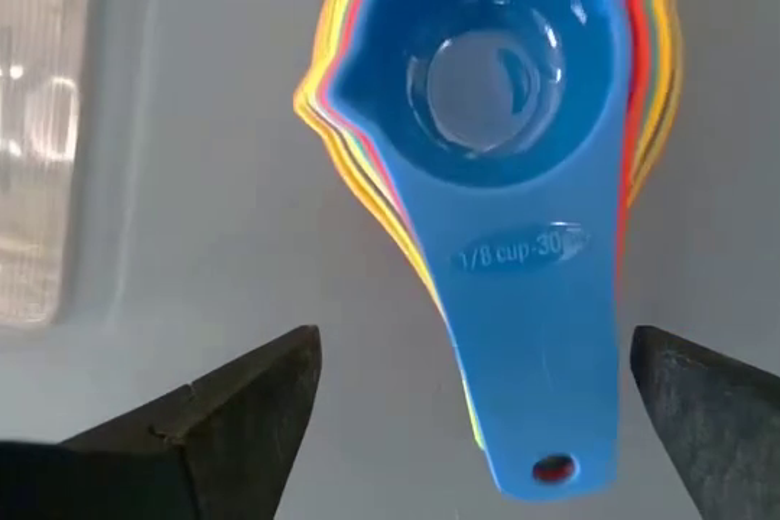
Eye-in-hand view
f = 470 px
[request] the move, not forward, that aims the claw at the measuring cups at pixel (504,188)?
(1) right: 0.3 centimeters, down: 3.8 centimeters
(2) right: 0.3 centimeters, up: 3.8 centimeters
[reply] 2
